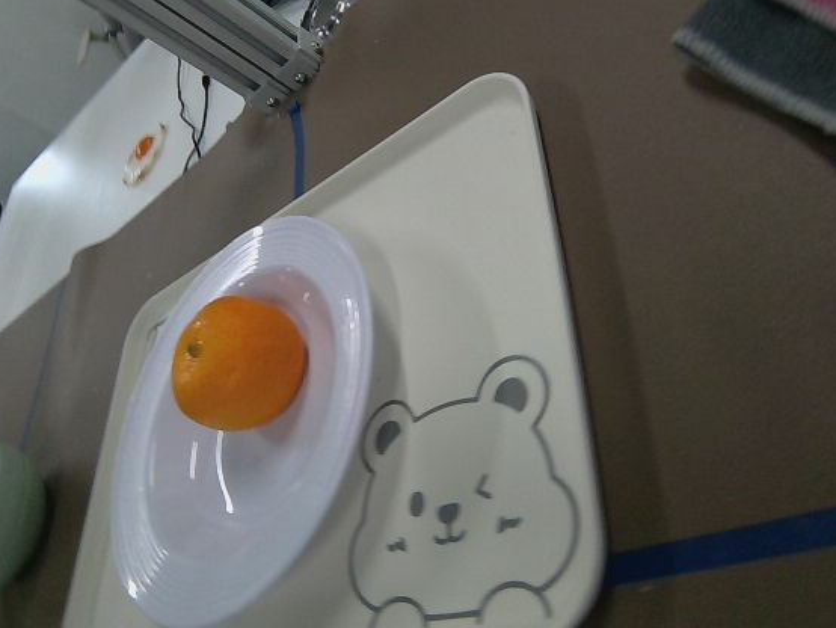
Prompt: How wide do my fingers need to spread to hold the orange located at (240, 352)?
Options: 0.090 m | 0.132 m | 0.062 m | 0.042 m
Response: 0.062 m

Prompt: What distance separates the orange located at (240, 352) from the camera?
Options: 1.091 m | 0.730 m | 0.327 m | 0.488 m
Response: 0.327 m

